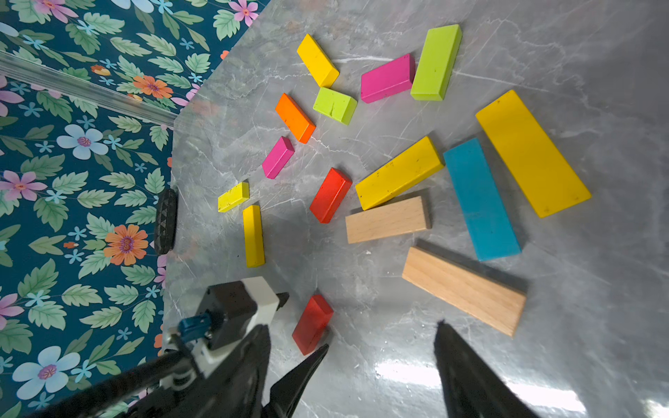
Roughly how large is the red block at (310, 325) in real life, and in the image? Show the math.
True size ≈ 6.4 cm
Edges: (299, 348), (324, 300)
Size in pixels = √((324 - 299)² + (348 - 300)²) = 54 px
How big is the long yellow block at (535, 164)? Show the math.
True size ≈ 8.9 cm
Edges: (493, 102), (566, 208)
Size in pixels = √((566 - 493)² + (208 - 102)²) = 129 px
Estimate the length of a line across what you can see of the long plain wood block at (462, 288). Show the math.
True size ≈ 2.9 cm
Edges: (455, 306), (470, 271)
Size in pixels = √((470 - 455)² + (306 - 271)²) = 38 px
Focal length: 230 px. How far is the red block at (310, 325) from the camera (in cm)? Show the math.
Distance = focal length × true size / size in pixels = 230 × 6.4 / 54 = 27.3 cm
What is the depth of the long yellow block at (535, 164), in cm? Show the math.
Distance = focal length × true size / size in pixels = 230 × 8.9 / 129 = 15.9 cm
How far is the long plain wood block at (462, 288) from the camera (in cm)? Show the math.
Distance = focal length × true size / size in pixels = 230 × 2.9 / 38 = 17.6 cm
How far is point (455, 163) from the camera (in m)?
0.20
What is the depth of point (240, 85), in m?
0.48
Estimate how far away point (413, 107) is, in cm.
24.3
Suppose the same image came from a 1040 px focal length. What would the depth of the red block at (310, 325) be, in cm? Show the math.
Distance = focal length × true size / size in pixels = 1040 × 6.4 / 54 = 123.3 cm
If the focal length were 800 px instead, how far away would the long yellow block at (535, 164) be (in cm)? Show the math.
Distance = focal length × true size / size in pixels = 800 × 8.9 / 129 = 55.2 cm
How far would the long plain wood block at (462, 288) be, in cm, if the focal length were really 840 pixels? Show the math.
Distance = focal length × true size / size in pixels = 840 × 2.9 / 38 = 64.1 cm
